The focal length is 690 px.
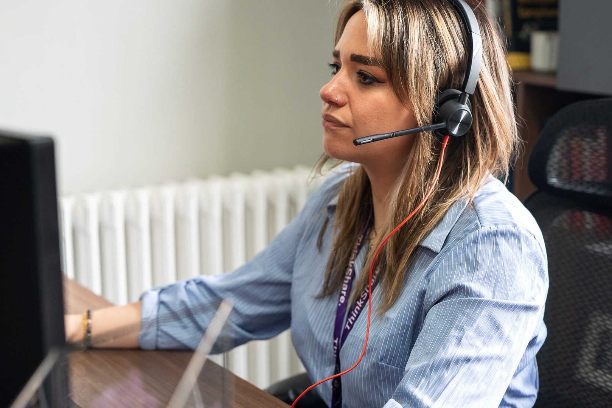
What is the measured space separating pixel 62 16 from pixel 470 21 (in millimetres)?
1126

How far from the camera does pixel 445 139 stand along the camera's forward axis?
3.31ft

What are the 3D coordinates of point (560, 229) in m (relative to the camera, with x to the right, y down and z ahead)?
(0.43, 0.04, 1.16)

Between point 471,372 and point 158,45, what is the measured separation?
136 cm

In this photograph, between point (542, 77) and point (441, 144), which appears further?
point (542, 77)

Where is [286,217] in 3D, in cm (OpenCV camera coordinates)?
(-6, 4, 204)

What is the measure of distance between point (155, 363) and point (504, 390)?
449 mm

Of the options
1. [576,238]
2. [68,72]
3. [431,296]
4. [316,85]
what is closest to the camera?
[431,296]

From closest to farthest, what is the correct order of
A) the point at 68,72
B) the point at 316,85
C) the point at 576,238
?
the point at 576,238 < the point at 68,72 < the point at 316,85

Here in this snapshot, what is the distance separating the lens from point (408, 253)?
99cm

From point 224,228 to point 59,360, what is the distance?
1511 mm

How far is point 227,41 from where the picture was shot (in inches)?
77.6

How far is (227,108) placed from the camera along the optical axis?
2.01m

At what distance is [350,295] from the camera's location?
1.07 m

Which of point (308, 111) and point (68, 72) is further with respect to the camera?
point (308, 111)

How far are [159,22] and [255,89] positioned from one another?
1.13 ft

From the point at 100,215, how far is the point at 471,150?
41.6 inches

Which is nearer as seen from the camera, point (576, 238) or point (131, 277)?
point (576, 238)

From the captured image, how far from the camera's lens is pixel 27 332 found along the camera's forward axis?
17.0 inches

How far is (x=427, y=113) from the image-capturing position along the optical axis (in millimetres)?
1007

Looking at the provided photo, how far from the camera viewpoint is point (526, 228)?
93 cm

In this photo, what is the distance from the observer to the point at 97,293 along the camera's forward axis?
1.81 metres

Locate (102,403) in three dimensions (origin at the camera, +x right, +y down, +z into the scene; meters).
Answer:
(-0.16, 0.16, 0.55)
